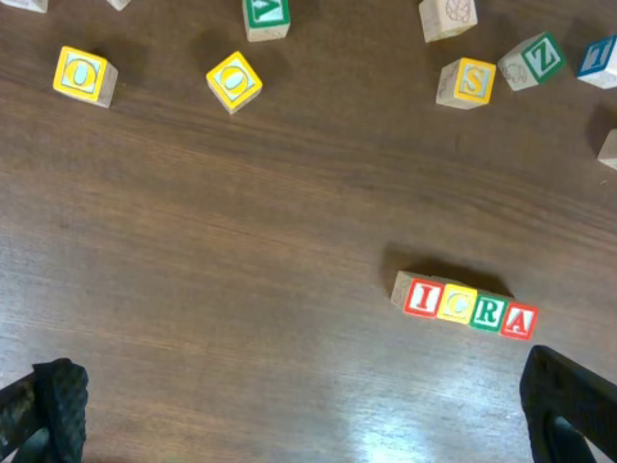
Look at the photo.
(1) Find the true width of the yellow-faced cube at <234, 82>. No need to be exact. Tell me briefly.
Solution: Around 3 cm, I'd say.
